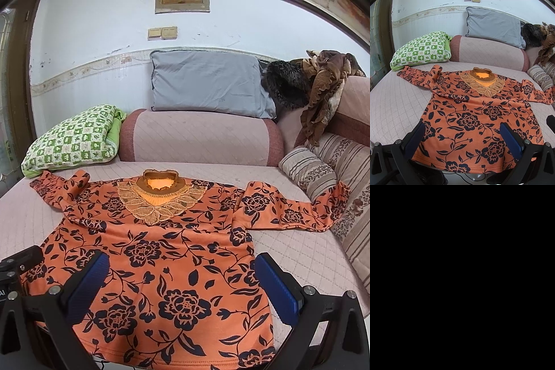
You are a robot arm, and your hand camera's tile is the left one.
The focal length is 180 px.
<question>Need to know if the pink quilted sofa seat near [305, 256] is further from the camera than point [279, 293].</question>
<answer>Yes.</answer>
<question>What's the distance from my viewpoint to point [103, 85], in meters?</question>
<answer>Somewhere near 0.888 meters.</answer>
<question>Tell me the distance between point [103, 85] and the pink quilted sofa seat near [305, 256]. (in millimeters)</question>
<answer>Close to 1250 millimeters.</answer>
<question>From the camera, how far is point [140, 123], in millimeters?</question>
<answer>That's 765 millimeters.</answer>
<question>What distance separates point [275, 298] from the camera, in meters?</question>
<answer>About 0.073 meters from the camera.</answer>
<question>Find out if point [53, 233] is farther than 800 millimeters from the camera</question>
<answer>No.</answer>
